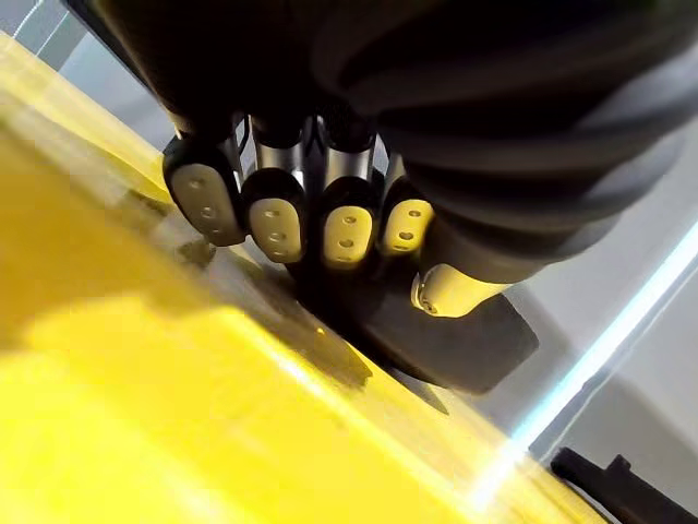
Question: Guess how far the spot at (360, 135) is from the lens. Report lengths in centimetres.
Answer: About 9 centimetres

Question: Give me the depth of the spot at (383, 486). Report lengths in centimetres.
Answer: About 6 centimetres

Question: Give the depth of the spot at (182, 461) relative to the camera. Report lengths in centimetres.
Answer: About 4 centimetres

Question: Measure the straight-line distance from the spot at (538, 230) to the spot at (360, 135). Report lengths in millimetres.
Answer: About 55 millimetres

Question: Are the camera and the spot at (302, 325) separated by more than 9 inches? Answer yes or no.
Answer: No

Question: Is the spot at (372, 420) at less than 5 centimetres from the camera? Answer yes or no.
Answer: No

